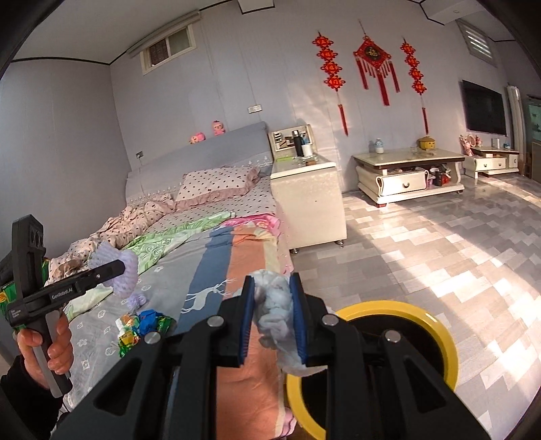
Question: How far away from the viewer does the spot at pixel (x=227, y=157) sit?
Answer: roughly 6.8 ft

Question: Compared to the spot at pixel (x=445, y=267), how much farther from the lens is the spot at pixel (x=186, y=78)?
Answer: roughly 3.3 ft

Question: From this vantage point, how far off is the spot at pixel (x=186, y=166)?
Answer: roughly 7.0 ft

Question: The spot at pixel (x=388, y=207) is how far from the camera?
Answer: roughly 6.0 ft

Question: So how far away from us is the spot at pixel (x=346, y=181) in this picture?
Answer: roughly 7.9 ft

Question: Find the depth of the spot at pixel (x=229, y=53).
Answer: roughly 5.9 ft

Question: Estimate, in the real 3D scene, the distance from the spot at pixel (x=388, y=207) to the spot at pixel (x=229, y=53).
Answer: roughly 8.3 ft

